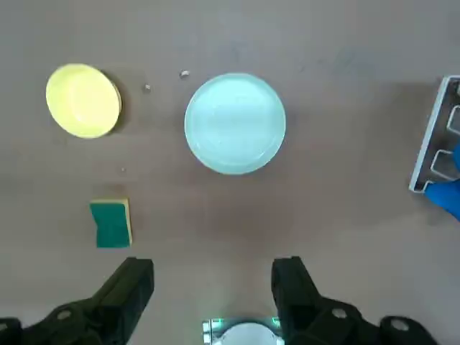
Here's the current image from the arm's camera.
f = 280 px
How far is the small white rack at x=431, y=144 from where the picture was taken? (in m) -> 0.536 metres
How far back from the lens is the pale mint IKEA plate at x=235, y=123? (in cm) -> 51.8 centimetres
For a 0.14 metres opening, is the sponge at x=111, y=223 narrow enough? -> yep
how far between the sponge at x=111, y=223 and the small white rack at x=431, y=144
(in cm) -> 65.3 centimetres
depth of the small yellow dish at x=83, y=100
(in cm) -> 49.4 centimetres
